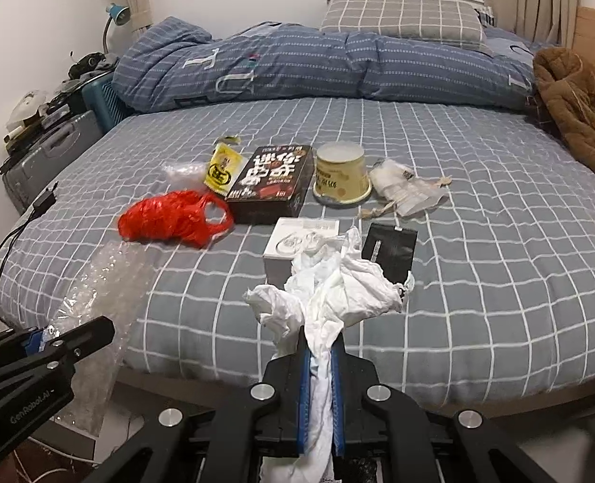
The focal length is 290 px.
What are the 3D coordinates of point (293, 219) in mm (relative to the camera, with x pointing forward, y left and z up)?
(330, 5, 24)

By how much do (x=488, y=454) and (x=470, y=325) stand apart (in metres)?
0.25

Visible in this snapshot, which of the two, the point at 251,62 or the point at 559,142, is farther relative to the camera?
the point at 251,62

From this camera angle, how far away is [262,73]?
835 mm

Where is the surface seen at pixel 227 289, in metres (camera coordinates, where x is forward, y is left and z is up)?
(0.310, 0.076, -0.051)

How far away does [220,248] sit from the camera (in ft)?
1.21

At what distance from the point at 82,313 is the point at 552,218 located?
58.3cm

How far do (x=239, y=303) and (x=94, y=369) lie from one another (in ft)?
0.56

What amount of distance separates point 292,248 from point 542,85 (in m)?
0.95

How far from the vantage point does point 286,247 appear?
0.29 metres

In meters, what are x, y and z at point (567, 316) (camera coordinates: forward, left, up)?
(0.221, -0.307, -0.079)

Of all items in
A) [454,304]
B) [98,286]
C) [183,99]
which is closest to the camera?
[98,286]

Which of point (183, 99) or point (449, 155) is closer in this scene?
point (449, 155)

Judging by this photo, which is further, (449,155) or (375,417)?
(449,155)

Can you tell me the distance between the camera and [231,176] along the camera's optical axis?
0.46 m

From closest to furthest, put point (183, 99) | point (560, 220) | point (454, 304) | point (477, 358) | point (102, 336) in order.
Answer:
point (102, 336) → point (477, 358) → point (454, 304) → point (560, 220) → point (183, 99)

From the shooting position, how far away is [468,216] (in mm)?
366

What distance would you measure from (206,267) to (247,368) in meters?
0.13

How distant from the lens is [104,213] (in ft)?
1.56

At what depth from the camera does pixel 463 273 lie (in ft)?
0.96

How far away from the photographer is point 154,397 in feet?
2.37

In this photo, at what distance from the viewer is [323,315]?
0.391 ft

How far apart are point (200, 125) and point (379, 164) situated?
625 millimetres
